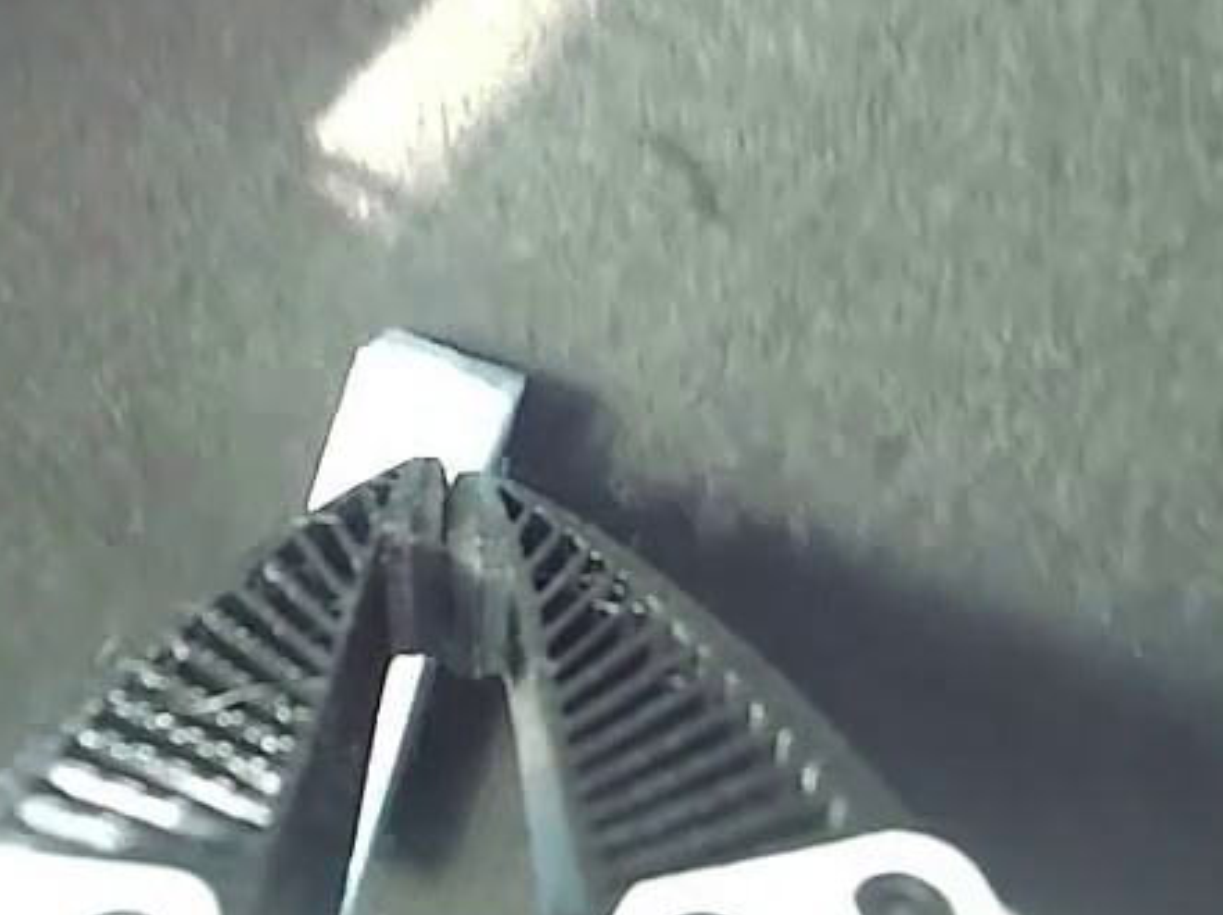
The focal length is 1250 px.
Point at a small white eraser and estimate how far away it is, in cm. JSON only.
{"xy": [425, 414], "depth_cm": 14.4}
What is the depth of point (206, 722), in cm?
9.4
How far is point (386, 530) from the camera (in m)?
0.121
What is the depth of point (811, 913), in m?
0.075
